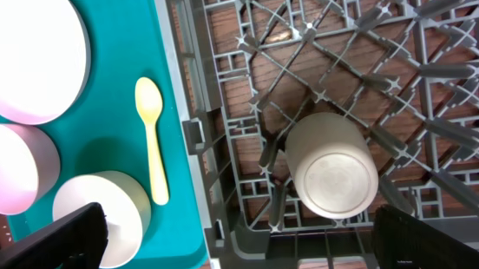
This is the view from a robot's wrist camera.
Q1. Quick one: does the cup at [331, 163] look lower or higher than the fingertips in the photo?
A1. higher

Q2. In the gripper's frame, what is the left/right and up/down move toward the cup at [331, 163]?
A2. 6.3 centimetres to the right and 3.9 centimetres down

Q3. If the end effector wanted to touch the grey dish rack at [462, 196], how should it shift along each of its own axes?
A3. 18.2 centimetres to the right, 8.3 centimetres down and 10.9 centimetres forward

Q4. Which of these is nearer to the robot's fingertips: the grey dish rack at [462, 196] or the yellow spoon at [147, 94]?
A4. the grey dish rack

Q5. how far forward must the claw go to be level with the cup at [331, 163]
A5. approximately 9.1 centimetres

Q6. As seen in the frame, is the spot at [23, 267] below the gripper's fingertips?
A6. yes

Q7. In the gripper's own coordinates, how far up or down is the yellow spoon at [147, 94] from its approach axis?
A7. 4.2 centimetres down

